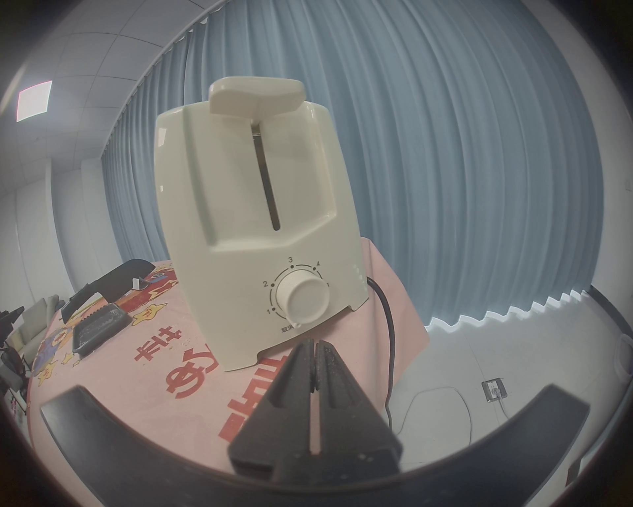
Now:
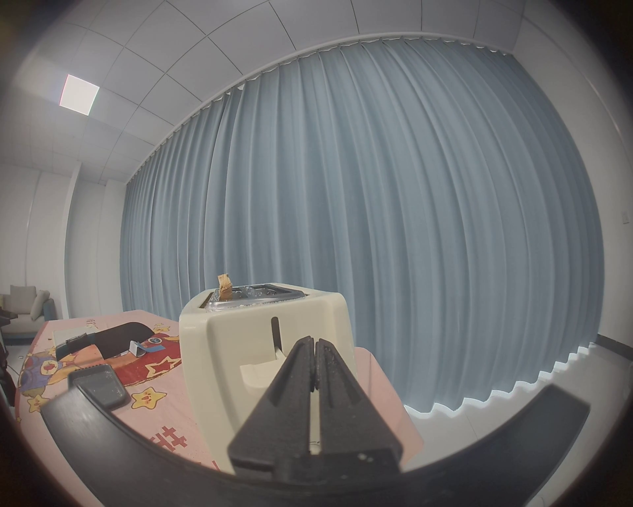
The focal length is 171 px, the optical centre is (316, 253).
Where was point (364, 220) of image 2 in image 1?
[355, 132]
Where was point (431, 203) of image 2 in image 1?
[425, 114]
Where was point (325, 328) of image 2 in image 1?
[309, 132]
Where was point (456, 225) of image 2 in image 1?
[452, 138]
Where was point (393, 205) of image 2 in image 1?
[384, 115]
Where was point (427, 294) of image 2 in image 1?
[423, 206]
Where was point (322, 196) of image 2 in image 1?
hidden
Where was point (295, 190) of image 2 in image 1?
hidden
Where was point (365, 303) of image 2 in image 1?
[361, 216]
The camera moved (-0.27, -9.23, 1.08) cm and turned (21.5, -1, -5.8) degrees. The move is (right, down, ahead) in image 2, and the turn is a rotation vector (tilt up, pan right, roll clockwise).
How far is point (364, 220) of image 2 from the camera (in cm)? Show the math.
In image 1: (355, 132)
Lens distortion: too large to triangulate
Depth by eye ≈ 84.5 cm
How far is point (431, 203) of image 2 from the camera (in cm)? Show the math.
In image 1: (425, 114)
Lens distortion: too large to triangulate
Depth by eye ≈ 73.5 cm
